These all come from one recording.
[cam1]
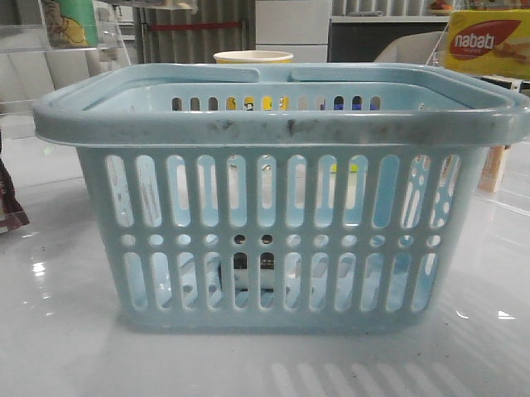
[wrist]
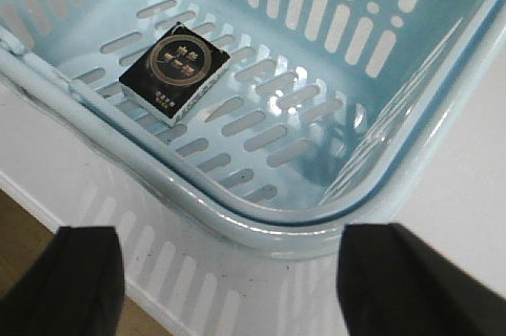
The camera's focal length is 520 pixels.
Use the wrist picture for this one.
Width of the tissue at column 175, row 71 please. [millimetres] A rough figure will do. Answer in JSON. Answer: {"estimate_mm": 76}
